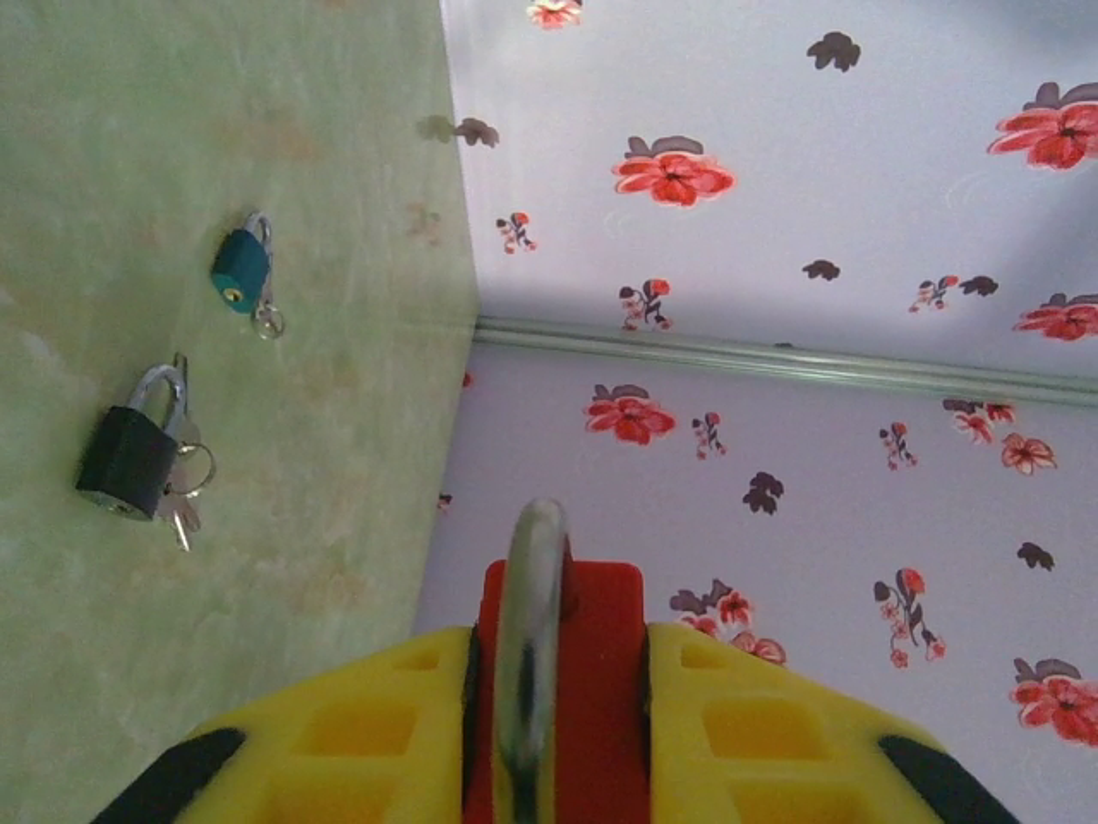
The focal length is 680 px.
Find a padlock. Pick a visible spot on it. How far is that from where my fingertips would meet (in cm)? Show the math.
Where the fingertips would meet: pixel (556, 622), depth ~ 9.5 cm
Padlock: pixel (131, 450), depth ~ 21.0 cm
Ahead = object depth - fingertip depth = 21.0 - 9.5 = 11.5 cm
Right of the fingertips ~ -13.2 cm
Down from the fingertips ~ -1.8 cm
Distance = sqrt(ahead**2 + right**2 + down**2) = sqrt(11.5**2 + (-13.2)**2 + (-1.8)**2) = 17.6 cm
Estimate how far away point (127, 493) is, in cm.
20.9
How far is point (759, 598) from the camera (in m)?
0.779
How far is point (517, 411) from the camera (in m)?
0.881
